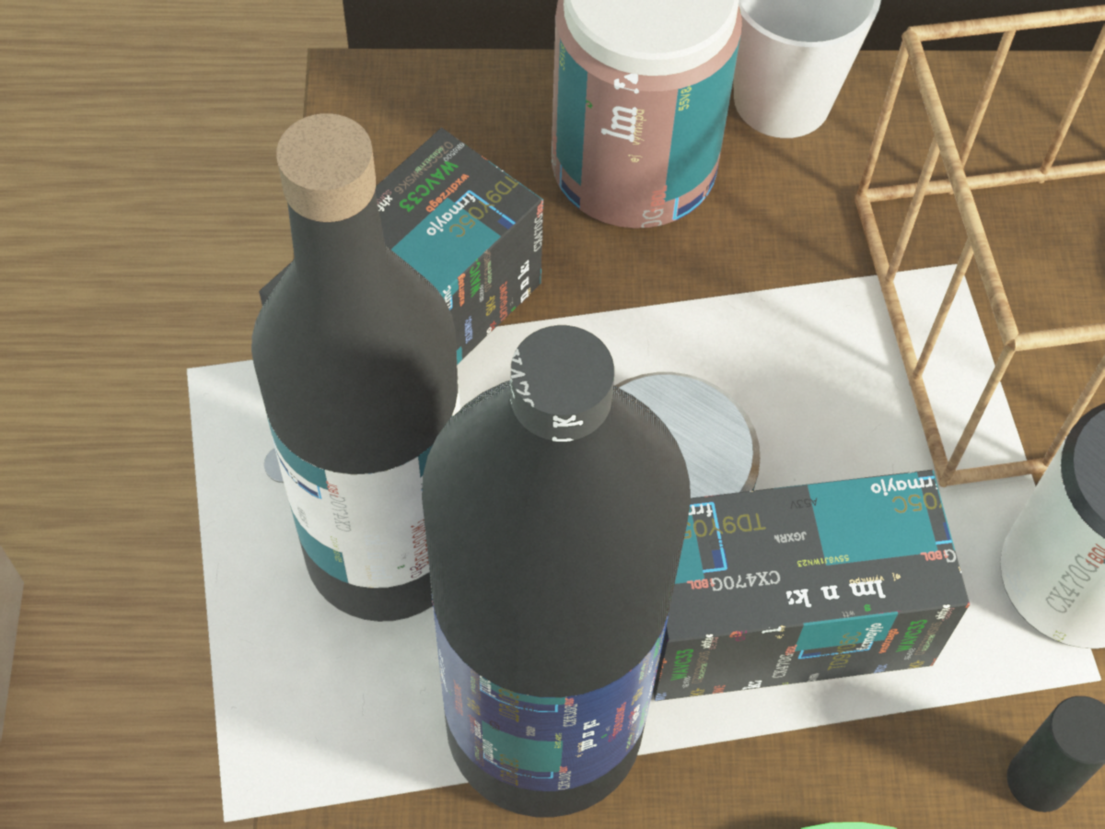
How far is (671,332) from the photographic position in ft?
2.847

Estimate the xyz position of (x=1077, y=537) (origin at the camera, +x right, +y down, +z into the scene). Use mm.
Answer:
(217, 51, 716)

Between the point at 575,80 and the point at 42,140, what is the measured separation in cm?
120.5

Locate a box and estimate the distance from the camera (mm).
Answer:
(810, 586), 723 mm

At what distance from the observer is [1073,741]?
697mm

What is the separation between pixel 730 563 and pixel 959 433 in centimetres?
17.8

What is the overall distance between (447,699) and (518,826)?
0.289 feet

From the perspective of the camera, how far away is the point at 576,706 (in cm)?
62.4

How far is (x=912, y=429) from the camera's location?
84.4cm

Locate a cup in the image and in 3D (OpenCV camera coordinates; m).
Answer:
[794,71], at (0.121, -0.172, 0.868)

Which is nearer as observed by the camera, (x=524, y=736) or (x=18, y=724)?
(x=524, y=736)

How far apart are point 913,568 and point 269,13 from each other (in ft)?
4.659

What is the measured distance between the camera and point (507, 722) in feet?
2.119

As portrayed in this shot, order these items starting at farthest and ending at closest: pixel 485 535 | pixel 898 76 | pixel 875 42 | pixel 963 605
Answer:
pixel 875 42, pixel 898 76, pixel 963 605, pixel 485 535

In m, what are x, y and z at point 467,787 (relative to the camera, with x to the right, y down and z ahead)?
(-0.037, 0.163, 0.756)

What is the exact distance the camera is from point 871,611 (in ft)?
2.356

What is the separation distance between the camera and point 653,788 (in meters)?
0.757

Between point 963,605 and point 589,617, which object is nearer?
point 589,617

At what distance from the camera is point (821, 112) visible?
91.6cm
